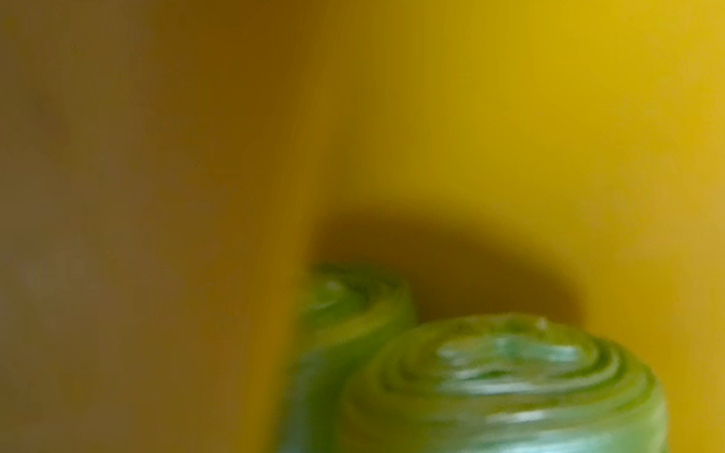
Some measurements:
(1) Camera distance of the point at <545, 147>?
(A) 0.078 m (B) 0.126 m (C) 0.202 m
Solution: (A)
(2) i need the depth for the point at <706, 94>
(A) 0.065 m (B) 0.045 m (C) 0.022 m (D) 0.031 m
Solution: (A)
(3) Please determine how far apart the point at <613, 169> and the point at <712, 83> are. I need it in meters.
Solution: 0.015 m
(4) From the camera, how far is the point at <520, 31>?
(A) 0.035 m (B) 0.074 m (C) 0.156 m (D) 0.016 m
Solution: (B)
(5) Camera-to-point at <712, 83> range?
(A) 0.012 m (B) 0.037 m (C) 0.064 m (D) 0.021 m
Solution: (C)
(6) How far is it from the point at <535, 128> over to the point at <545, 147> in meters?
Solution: 0.003 m
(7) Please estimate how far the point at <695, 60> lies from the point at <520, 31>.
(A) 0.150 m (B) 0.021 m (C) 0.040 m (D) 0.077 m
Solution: (B)
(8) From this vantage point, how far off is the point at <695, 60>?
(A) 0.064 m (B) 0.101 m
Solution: (A)
